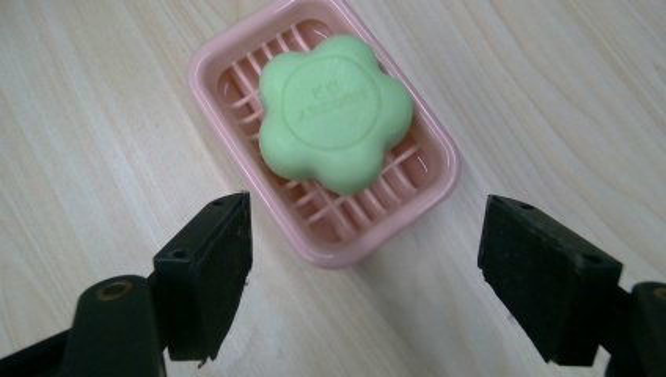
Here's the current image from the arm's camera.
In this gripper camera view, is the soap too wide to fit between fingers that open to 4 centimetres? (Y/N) Y
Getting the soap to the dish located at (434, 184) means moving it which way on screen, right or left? right
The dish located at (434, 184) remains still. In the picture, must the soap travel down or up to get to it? down
